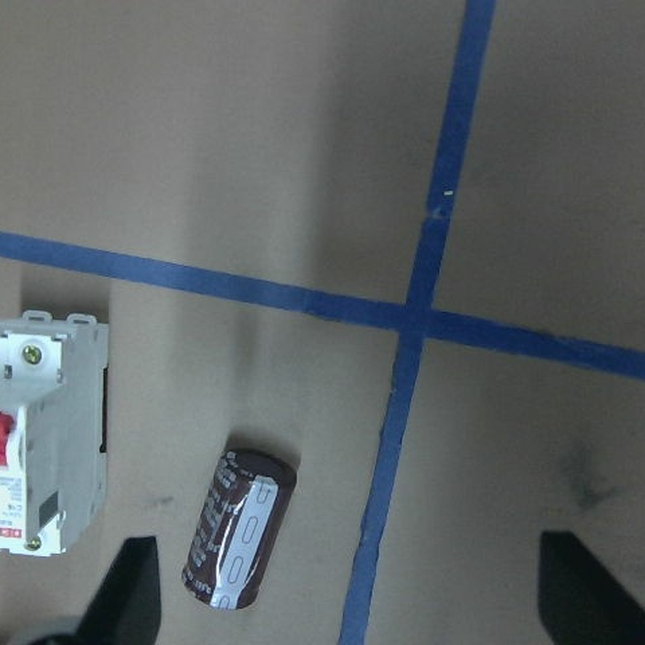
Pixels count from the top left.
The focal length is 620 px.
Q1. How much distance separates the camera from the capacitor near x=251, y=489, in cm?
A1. Roughly 22.1cm.

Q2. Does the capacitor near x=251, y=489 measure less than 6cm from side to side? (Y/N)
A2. Y

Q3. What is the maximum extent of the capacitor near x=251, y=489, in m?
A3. Looks like 0.057m.

